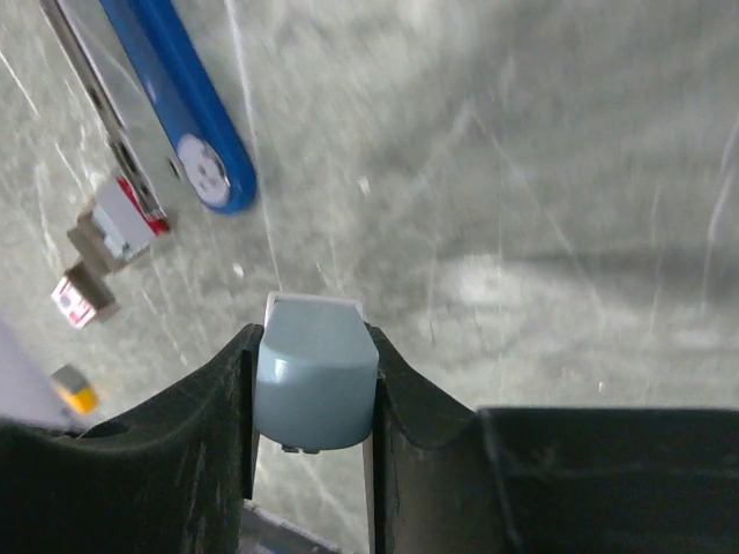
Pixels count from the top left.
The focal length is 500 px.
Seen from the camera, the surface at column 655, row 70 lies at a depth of 4 inches.
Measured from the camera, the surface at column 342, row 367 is 4 inches away.
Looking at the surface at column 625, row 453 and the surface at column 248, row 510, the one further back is the surface at column 248, row 510.
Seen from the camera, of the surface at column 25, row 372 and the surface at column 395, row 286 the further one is the surface at column 25, row 372.
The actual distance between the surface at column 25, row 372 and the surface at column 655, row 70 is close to 33 inches.
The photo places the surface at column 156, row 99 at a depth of 7 inches.
